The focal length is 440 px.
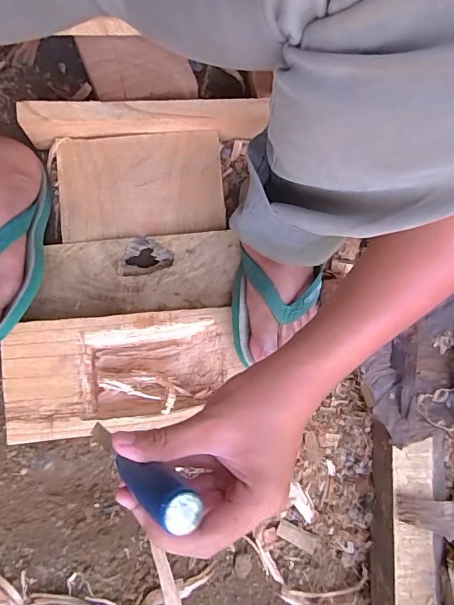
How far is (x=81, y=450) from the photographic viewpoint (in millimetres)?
476

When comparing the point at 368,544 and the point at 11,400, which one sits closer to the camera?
the point at 11,400

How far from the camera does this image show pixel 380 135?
0.548ft

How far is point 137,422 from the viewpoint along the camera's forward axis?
1.436 feet

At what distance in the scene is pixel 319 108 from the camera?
181mm

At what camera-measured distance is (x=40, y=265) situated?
0.456 metres

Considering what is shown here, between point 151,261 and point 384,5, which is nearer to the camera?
point 384,5

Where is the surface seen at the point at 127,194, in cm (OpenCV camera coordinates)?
(-11.8, -12.8, 51.9)

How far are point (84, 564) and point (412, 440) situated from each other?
1.136 feet

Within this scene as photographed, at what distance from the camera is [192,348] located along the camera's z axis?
1.582 ft

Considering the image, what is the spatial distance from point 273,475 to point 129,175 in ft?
1.281

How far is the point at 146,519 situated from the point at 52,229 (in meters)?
0.377

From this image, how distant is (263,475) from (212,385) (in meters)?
0.207

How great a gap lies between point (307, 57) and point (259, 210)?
0.574 ft

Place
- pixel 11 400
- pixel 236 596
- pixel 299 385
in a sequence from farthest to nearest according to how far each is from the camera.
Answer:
pixel 236 596 > pixel 11 400 > pixel 299 385

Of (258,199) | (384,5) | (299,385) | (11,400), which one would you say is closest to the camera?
(384,5)

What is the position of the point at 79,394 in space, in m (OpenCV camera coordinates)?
(-0.146, 0.092, 0.437)

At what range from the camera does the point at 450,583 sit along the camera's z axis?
0.419 meters

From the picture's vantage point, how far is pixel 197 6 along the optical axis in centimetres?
26.7

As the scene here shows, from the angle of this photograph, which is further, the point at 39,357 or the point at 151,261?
the point at 151,261

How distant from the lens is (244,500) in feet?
0.832

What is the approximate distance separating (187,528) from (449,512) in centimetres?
32.2

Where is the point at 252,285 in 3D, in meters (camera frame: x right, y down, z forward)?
(0.026, -0.018, 0.455)
